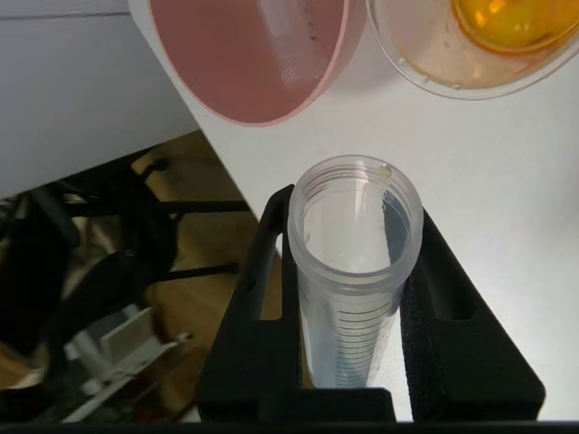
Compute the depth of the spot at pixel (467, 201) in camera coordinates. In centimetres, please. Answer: 26.3
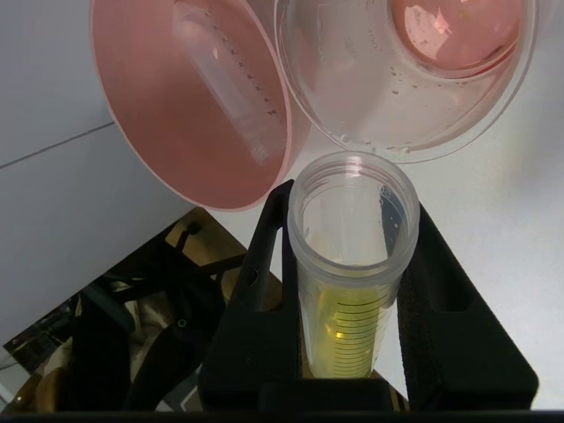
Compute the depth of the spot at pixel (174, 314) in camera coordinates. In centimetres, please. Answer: 109.7
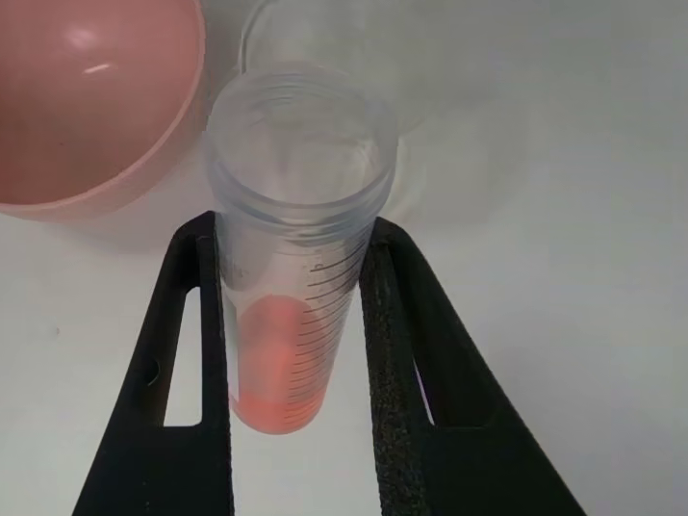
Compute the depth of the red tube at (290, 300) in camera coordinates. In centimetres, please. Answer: 12.0
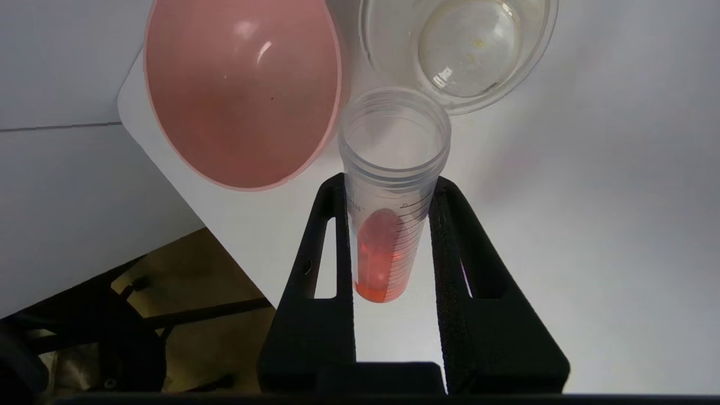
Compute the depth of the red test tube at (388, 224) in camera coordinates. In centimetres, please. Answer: 12.0
